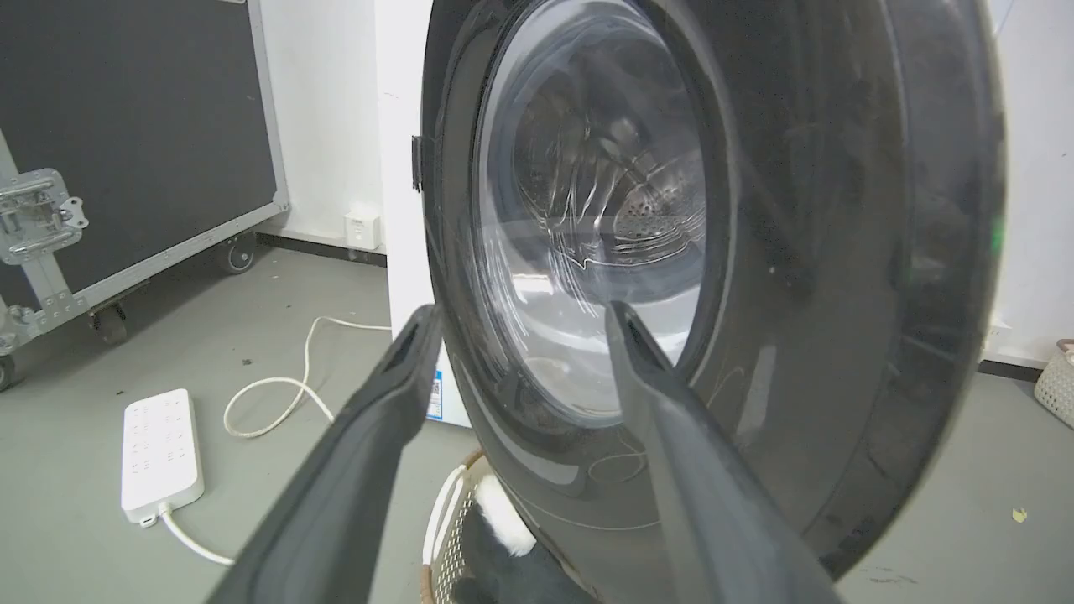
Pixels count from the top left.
Operator: Compared with 210 mm, is the power strip wider? Format: JSON
Robot: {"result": false}
Operator: in the image, relative to the cream perforated basket at pixel (x=441, y=552), is the power strip left or right? Format: JSON
Robot: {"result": "left"}
